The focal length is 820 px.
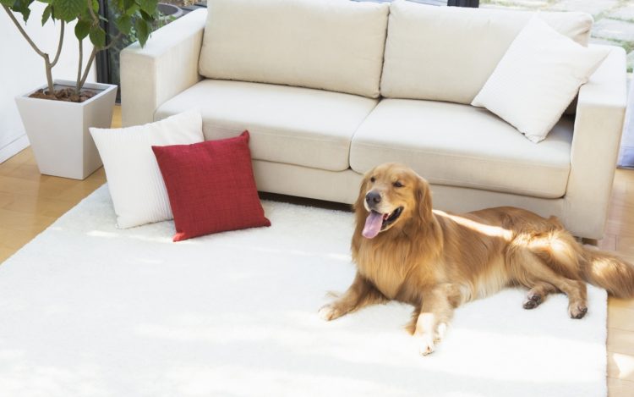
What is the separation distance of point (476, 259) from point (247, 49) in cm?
158

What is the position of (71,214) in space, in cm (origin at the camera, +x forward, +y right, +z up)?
(347, -104, -7)

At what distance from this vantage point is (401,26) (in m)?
3.79

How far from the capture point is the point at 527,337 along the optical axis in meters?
2.77

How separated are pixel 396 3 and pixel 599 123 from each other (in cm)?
115

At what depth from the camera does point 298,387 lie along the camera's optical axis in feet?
8.05

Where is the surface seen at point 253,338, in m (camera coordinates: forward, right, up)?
(2.69, -0.21, -0.46)

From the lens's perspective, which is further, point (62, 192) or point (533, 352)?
point (62, 192)

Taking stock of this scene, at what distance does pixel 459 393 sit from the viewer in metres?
2.46

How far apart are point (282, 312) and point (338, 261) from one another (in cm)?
43

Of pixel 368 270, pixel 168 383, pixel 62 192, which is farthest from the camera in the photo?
pixel 62 192

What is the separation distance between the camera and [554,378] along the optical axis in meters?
2.56

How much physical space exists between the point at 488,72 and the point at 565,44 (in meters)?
0.38

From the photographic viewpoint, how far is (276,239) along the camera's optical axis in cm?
335

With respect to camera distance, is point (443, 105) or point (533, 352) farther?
point (443, 105)

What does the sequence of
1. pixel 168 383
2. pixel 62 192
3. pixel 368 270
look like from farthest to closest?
pixel 62 192 → pixel 368 270 → pixel 168 383

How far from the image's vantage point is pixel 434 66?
12.3ft

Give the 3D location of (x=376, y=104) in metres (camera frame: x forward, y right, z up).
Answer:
(3.83, 0.28, 0.44)

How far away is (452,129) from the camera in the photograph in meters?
3.45

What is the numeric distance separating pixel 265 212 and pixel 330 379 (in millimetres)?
1227

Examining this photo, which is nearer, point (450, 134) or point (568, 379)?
point (568, 379)

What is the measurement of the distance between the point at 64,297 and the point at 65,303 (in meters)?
0.04

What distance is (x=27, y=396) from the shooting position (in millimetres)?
2365
